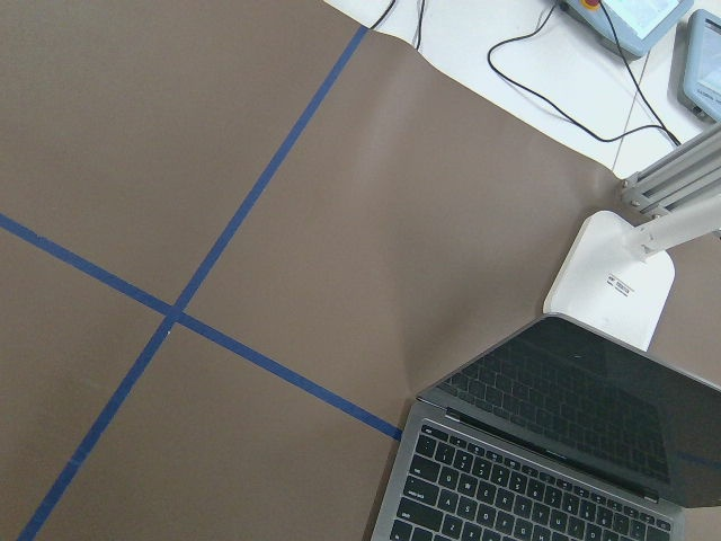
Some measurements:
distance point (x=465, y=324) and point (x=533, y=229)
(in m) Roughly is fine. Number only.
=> 0.15
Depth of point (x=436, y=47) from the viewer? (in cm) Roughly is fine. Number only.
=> 78
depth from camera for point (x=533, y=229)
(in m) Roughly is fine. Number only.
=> 0.59
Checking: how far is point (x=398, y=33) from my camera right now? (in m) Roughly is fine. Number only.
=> 0.77
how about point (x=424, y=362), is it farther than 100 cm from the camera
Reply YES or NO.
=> NO
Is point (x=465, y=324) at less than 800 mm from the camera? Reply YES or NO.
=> YES
